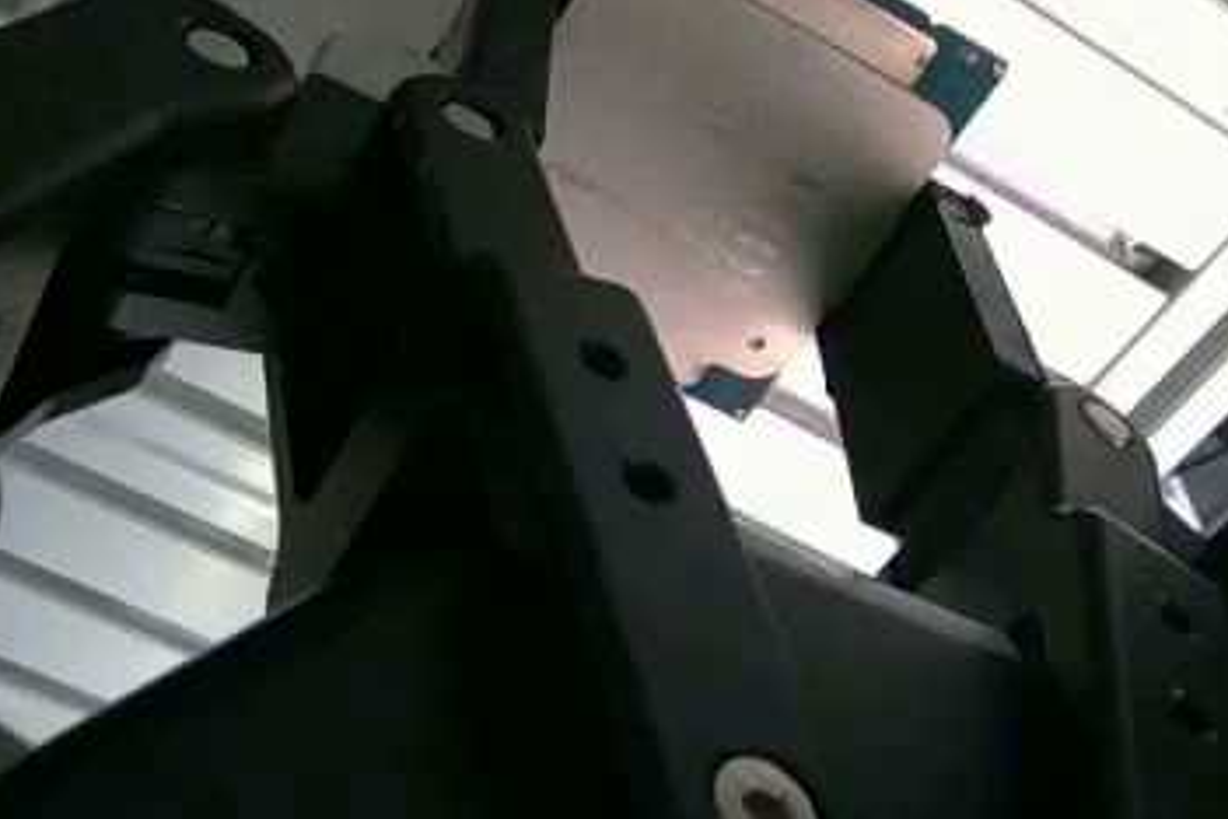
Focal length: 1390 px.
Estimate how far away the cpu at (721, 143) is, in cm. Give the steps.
Actual span ≈ 4.1 cm
Edge pixels: (554, 32), (877, 248)
Span in the image = √((877 - 554)² + (248 - 32)²) = 389 px
Depth = focal length × actual span / span in the image = 1390 × 4.1 / 389 = 14.7 cm
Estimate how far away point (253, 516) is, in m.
0.374
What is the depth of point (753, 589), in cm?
7.4
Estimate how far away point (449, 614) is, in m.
0.075
